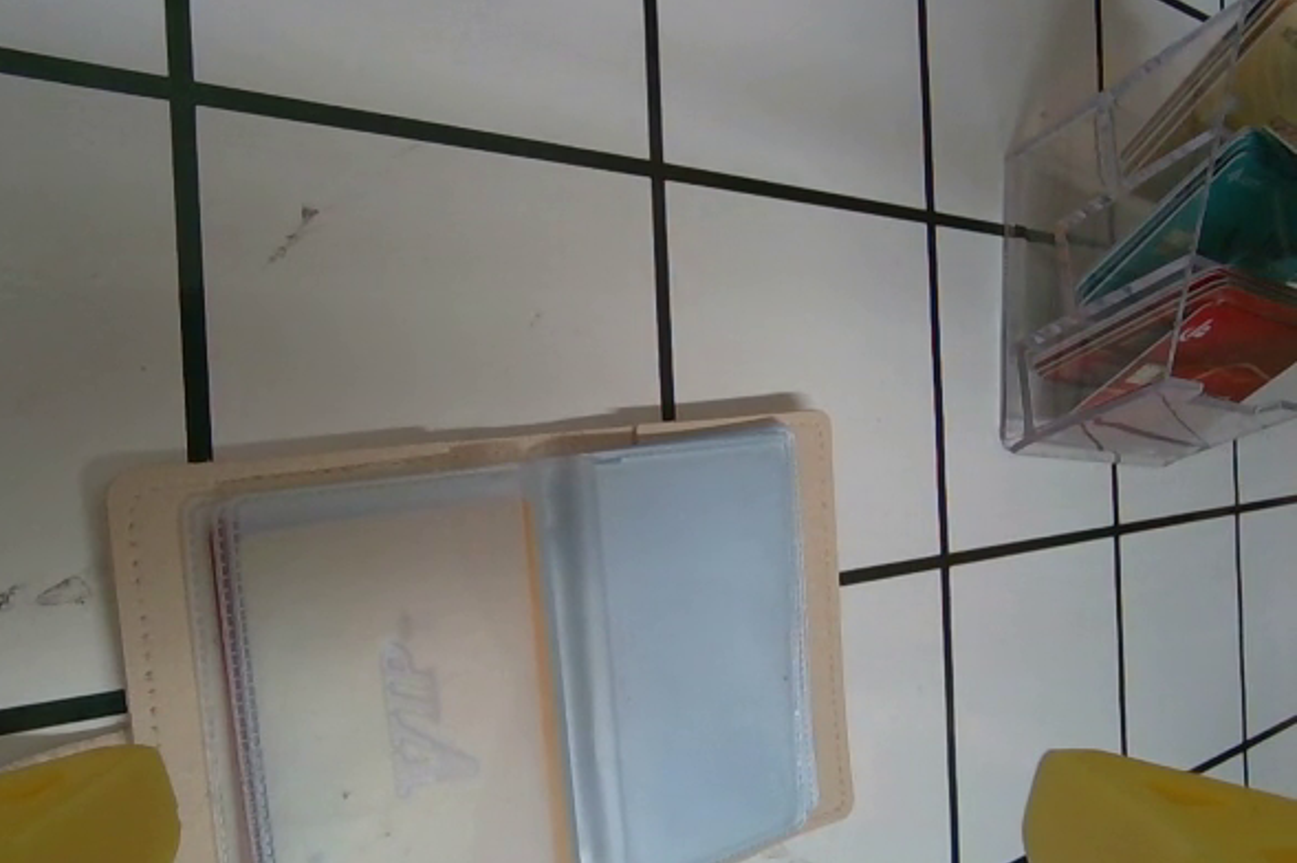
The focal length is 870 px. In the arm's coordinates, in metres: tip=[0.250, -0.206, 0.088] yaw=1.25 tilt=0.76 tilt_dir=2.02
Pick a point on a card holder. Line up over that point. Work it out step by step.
Card holder: pixel (507, 707)
Where the gripper would land: (363, 678)
Offset right in the picture ≈ 0.028 m
Offset up in the picture ≈ -0.009 m
Picture right, in the arm's axes = (cos(yaw), sin(yaw)) = (cos(1.25), sin(1.25)) = (0.315, 0.949)
Picture up, in the arm's axes = (-sin(yaw), cos(yaw)) = (-0.949, 0.315)
Move = offset right * picture right + offset up * picture up = 0.028 * (0.315, 0.949) + (-0.009) * (-0.949, 0.315) = (0.017, 0.024) m
Target = tip + move = (0.250, -0.206) + (0.017, 0.024) = (0.267, -0.182) m
Distance to move = sqrt(0.017^2 + 0.024^2) = 0.029 m
Lined up before moving (within 0.02 m)? 0.029 >= 0.02, so no
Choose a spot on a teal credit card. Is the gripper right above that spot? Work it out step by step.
Teal credit card: pixel (1249, 208)
Where the gripper would land: (363, 678)
Offset right in the picture ≈ 0.230 m
Offset up in the picture ≈ 0.113 m
Picture right, in the arm's axes = (cos(yaw), sin(yaw)) = (cos(1.25), sin(1.25)) = (0.315, 0.949)
Picture up, in the arm's axes = (-sin(yaw), cos(yaw)) = (-0.949, 0.315)
Move = offset right * picture right + offset up * picture up = 0.230 * (0.315, 0.949) + 0.113 * (-0.949, 0.315) = (-0.035, 0.254) m
Target = tip + move = (0.250, -0.206) + (-0.035, 0.254) = (0.215, 0.048) m
Distance to move = sqrt((-0.035)^2 + 0.254^2) = 0.256 m
Lined up (within 0.02 m)? 0.256 >= 0.02, so no
